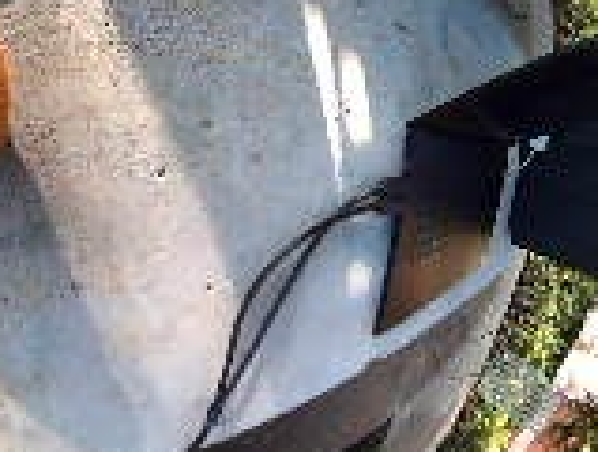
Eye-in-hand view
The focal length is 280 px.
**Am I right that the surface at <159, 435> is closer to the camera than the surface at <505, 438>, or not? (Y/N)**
Y

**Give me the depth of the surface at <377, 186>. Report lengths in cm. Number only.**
24

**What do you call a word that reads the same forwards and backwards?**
A palindrome

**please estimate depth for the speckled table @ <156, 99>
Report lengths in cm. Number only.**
14

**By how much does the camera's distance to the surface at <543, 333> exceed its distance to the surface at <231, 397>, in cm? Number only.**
277

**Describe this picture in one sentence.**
A blurry view looks down at a pale, speckled surface with a rounded edge, streaked with sunlight, with a dark container and black cords on it and greenery beyond the edge.

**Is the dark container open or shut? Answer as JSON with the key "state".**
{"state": "open"}

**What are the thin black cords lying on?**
The cords are lying on a pale grey, speckled surface.

